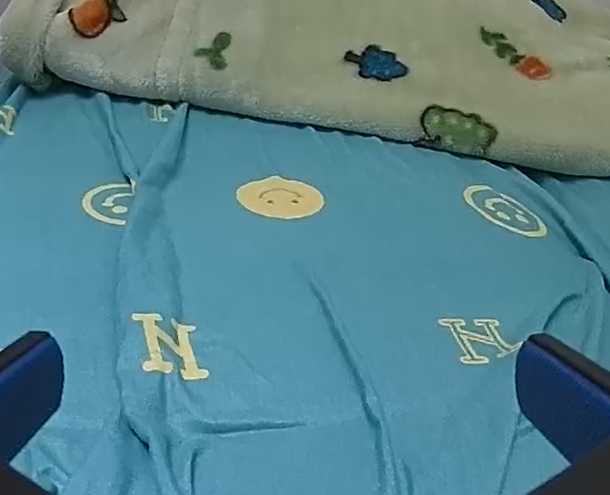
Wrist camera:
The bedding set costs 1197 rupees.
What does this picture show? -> It shows a blue sheet printed with smiley faces and letters, with a fuzzy patterned blanket over its far end and two dark gripper fingers at the sides.
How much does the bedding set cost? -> The bedding set costs 1197 rupees.
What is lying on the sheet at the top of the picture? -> A fluffy blanket with fruit and leaf designs is lying on the sheet.
What's the straight distance from the spot at pixel 268,407 over to the teal sheet at 304,285, in inches? Leave out the unit. -> 4.3
From the camera, how far is the teal sheet at 304,285, in inches? Leave out the unit. -> 17.4
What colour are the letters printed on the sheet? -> Pale yellow
What distance is the spot at pixel 461,189 from the camera at, in inches? Leave out the unit. -> 22.6
Need depth of the spot at pixel 268,407 from the camera. I need it in inches. Leave out the unit. -> 13.9
